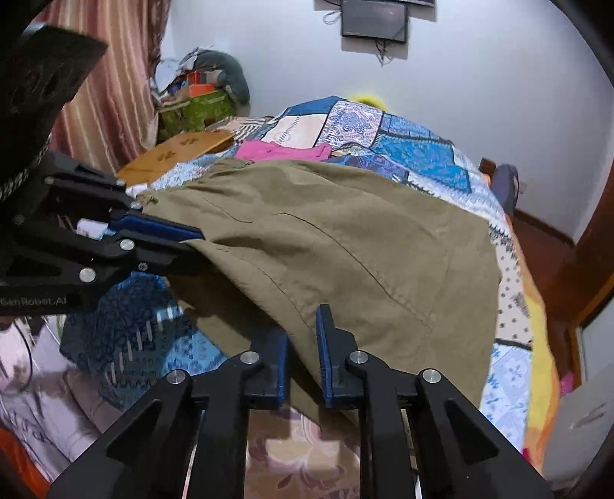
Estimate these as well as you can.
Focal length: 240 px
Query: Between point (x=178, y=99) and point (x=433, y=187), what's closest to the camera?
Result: Point (x=433, y=187).
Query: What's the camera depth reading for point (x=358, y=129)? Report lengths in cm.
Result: About 61.9 cm.
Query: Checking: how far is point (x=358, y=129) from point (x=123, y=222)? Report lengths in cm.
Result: About 68.2 cm.
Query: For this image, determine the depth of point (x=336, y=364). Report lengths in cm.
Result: About 7.7 cm.
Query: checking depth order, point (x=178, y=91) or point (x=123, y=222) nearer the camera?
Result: Point (x=123, y=222).
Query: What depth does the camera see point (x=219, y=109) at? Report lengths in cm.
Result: About 141.5 cm.
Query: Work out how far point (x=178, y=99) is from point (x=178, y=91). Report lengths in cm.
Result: About 9.7 cm.
